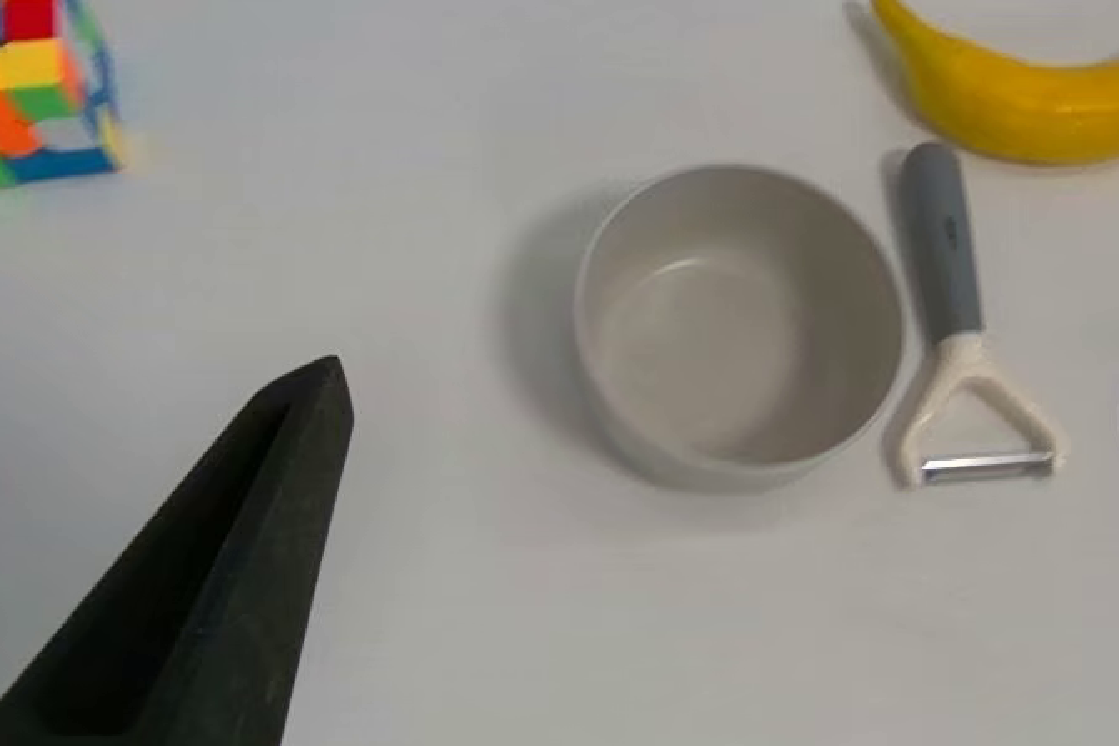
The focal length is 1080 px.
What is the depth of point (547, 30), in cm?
45.4
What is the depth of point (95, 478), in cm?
37.2
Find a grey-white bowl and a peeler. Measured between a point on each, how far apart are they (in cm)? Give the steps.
Grey-white bowl: at (737, 319), depth ≈ 41.5 cm
Peeler: at (966, 329), depth ≈ 41.7 cm
Gap across the image ≈ 8.9 cm
Depth gap = 41.7 - 41.5 = 0.2 cm
Straight-line distance = √(gap across the image² + depth gap²) = √(8.9² + 0.2²) = 8.9 cm
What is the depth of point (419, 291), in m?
0.410
